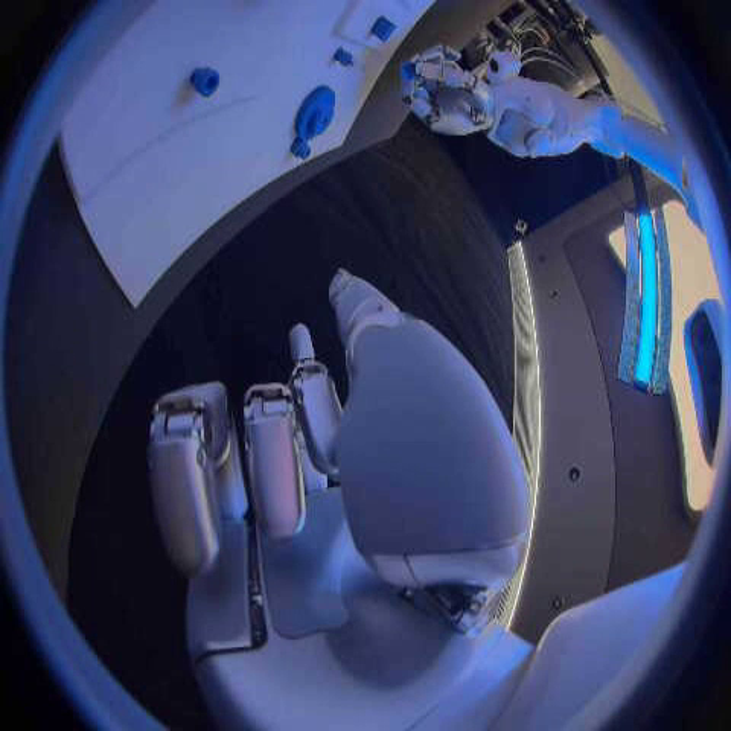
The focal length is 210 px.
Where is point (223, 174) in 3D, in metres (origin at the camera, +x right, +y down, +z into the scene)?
(-0.128, -0.141, 0.132)

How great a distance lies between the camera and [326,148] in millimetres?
274

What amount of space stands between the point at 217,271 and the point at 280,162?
139 mm

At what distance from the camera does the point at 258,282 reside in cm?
26.2

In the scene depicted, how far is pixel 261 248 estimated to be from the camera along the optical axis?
0.861 ft

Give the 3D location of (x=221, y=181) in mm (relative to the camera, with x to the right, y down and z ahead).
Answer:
(-132, -139, 137)

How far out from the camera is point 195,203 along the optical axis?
12.4 centimetres

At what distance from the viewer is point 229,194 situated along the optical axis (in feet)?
0.521

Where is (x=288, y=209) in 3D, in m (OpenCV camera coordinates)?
(-0.121, -0.209, 0.293)

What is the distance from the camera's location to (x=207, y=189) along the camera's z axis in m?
0.127

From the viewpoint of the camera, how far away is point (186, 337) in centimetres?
19.2

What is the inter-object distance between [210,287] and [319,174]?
278 millimetres

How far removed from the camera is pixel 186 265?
17.3 cm

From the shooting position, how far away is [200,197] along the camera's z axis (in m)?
0.125

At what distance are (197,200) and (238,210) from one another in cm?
11.2
